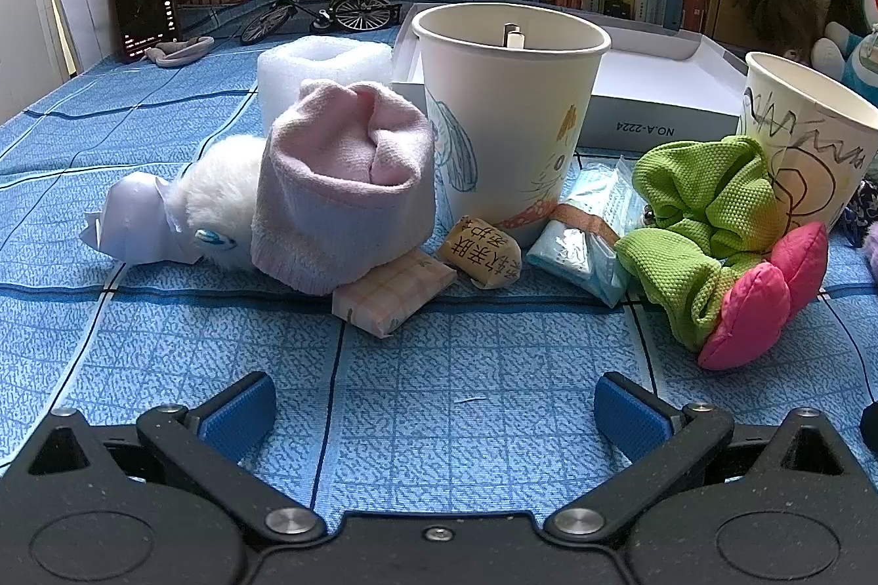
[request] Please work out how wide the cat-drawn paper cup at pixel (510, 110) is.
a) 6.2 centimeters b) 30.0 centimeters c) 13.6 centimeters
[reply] a
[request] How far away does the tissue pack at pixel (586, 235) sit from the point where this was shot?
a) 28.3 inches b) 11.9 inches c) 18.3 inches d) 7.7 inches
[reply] d
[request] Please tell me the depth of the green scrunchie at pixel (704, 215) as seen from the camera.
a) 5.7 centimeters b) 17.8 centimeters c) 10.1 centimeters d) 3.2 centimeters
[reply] b
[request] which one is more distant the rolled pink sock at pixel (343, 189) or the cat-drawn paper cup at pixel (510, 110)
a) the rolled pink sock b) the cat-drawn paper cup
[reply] b
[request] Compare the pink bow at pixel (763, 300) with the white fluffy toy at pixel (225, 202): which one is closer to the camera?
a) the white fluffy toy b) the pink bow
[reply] b
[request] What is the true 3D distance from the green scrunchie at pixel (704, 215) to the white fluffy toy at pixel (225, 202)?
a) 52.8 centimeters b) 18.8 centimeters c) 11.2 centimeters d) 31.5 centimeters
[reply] b
